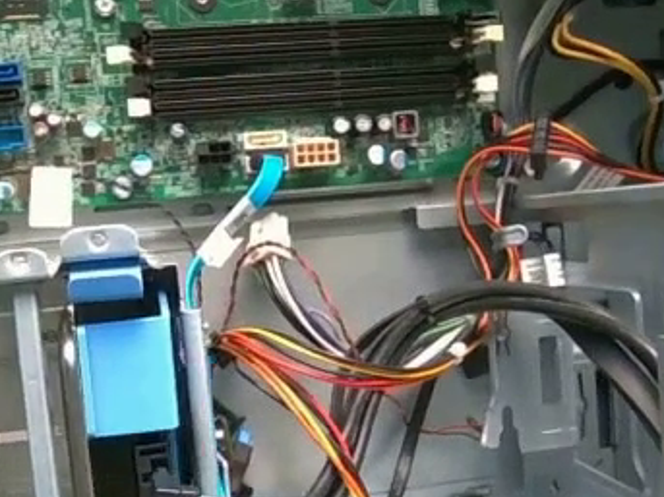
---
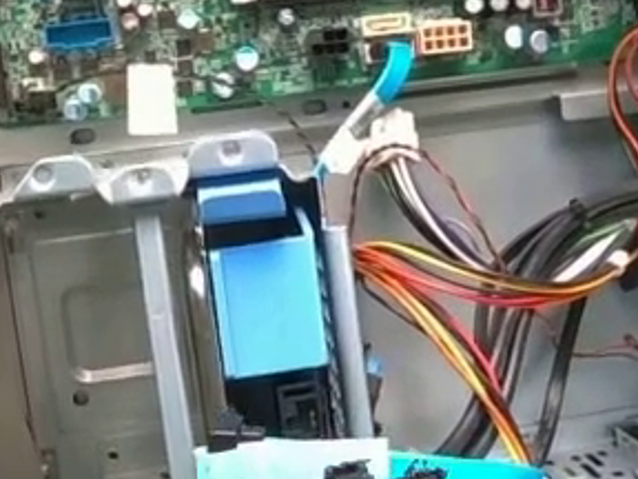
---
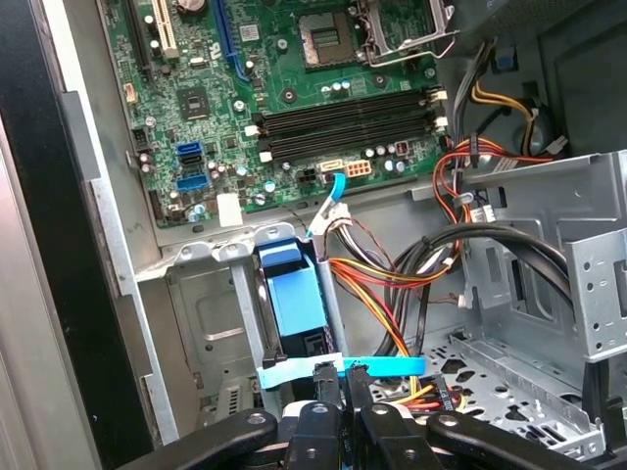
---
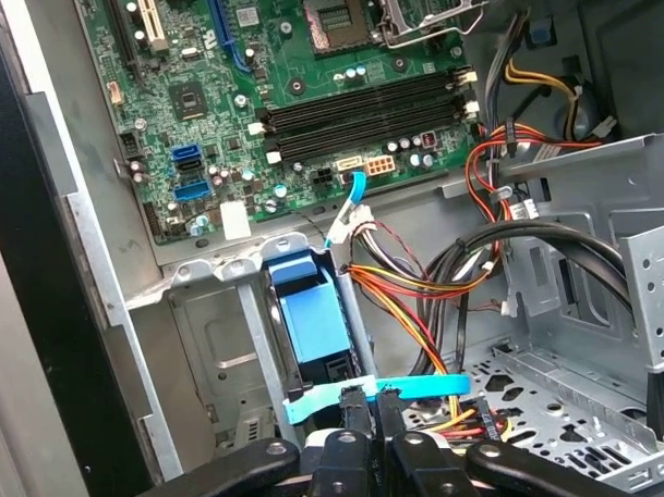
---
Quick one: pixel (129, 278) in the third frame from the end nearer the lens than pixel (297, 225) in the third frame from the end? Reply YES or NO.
NO.
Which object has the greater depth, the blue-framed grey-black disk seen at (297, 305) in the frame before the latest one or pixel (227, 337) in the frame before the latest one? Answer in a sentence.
Checking the blue-framed grey-black disk seen at (297, 305) in the frame before the latest one against pixel (227, 337) in the frame before the latest one, the farther from the camera turns out to be pixel (227, 337) in the frame before the latest one.
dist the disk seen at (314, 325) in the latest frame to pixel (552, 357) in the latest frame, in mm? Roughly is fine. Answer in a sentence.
A string stretched from the disk seen at (314, 325) in the latest frame to pixel (552, 357) in the latest frame would measure 225 mm.
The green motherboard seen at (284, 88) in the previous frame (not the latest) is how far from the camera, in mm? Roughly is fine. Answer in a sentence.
The green motherboard seen at (284, 88) in the previous frame (not the latest) lies at roughly 305 mm from the camera.
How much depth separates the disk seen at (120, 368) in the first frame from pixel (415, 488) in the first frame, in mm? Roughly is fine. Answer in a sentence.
The range offset of pixel (415, 488) in the first frame beyond the disk seen at (120, 368) in the first frame is 183 mm.
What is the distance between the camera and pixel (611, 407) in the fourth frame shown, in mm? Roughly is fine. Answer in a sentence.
Measured from the camera, pixel (611, 407) in the fourth frame shown is 235 mm away.
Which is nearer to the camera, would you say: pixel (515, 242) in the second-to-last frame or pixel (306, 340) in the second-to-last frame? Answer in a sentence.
Depth-wise, of pixel (515, 242) in the second-to-last frame and pixel (306, 340) in the second-to-last frame, the nearer is pixel (306, 340) in the second-to-last frame.
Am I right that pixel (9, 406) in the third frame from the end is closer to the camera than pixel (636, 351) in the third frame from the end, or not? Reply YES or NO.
YES.
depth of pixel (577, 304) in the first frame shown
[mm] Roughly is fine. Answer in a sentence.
The distance from the camera to pixel (577, 304) in the first frame shown is 266 mm.
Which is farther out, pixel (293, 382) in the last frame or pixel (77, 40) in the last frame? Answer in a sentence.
Seen from the camera, of pixel (293, 382) in the last frame and pixel (77, 40) in the last frame the further one is pixel (77, 40) in the last frame.
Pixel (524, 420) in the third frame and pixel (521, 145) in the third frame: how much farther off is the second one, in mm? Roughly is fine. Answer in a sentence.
The depth of pixel (521, 145) in the third frame exceeds that of pixel (524, 420) in the third frame by 95 mm.
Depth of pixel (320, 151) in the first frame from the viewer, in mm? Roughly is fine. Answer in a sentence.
The image puts pixel (320, 151) in the first frame at a depth of 320 mm.
